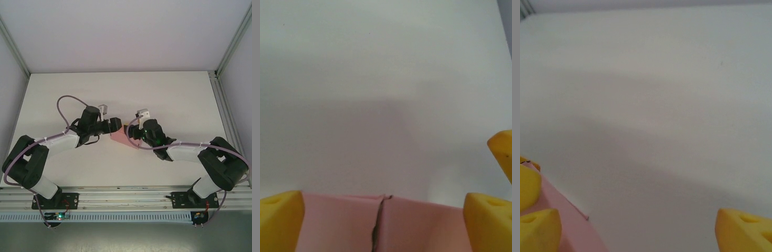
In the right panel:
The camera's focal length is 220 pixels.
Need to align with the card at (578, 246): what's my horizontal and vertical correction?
Left 5.4 cm, down 10.0 cm.
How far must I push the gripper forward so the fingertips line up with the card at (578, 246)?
6.0 cm.
